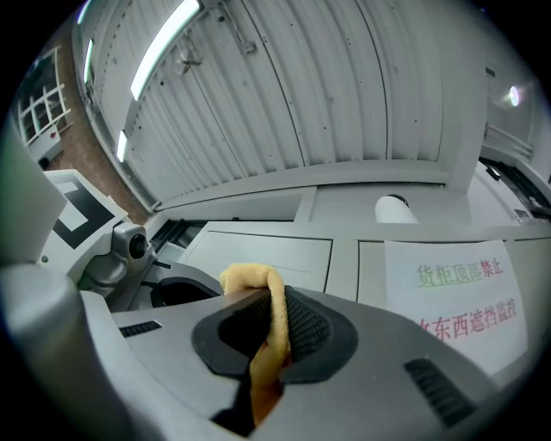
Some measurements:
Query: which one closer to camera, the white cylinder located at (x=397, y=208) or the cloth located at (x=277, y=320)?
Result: the cloth
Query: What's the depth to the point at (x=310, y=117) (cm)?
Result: 86.0 centimetres
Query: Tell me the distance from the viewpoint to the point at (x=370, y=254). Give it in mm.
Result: 124 millimetres
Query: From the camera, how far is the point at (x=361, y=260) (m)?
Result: 0.124 metres
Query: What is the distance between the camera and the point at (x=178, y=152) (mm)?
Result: 1566 millimetres
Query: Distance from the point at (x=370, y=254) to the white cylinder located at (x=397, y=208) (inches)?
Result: 4.6 inches
